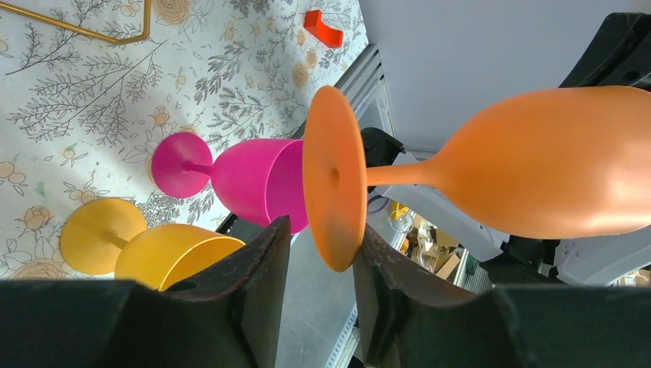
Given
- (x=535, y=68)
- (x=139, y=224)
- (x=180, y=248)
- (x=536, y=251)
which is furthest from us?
(x=535, y=68)

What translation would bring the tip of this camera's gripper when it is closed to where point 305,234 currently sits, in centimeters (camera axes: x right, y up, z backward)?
(-3.7, -6.5, -44.0)

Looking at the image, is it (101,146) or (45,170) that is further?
(101,146)

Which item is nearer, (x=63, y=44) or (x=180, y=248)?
(x=180, y=248)

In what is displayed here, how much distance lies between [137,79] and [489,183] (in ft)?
1.074

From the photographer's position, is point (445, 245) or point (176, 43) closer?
point (176, 43)

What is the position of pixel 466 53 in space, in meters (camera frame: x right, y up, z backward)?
(0.271, 0.261, -0.637)

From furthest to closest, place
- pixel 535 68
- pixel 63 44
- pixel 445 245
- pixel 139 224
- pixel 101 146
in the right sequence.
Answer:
pixel 445 245 > pixel 535 68 > pixel 139 224 > pixel 101 146 > pixel 63 44

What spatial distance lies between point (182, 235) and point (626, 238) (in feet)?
1.467

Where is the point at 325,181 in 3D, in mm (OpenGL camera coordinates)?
(-1, 3, -140)

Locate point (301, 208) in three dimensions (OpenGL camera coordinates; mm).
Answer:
(-24, -20, -312)

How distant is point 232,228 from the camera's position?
1.471 ft

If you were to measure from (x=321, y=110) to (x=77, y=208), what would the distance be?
10.91 inches

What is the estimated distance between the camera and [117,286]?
3.4 cm

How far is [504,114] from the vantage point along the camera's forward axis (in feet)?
0.504

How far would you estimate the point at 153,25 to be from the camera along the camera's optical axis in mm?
325

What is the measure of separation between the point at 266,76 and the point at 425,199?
0.282 m

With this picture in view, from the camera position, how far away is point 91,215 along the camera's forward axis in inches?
11.89

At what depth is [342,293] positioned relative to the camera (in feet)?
2.435

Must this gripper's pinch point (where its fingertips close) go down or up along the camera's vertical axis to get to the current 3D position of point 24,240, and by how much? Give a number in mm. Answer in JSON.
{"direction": "down", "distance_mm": 24}

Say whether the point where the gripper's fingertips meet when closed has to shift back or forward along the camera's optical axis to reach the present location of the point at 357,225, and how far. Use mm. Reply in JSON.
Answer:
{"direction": "back", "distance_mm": 34}

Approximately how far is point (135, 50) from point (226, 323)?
1.130 feet

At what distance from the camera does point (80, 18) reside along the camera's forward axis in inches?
10.84

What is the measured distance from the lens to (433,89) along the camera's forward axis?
0.727m

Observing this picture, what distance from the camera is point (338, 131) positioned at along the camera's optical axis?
12.4 cm

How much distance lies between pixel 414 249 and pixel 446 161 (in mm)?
3039

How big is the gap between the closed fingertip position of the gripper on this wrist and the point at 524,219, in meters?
0.095
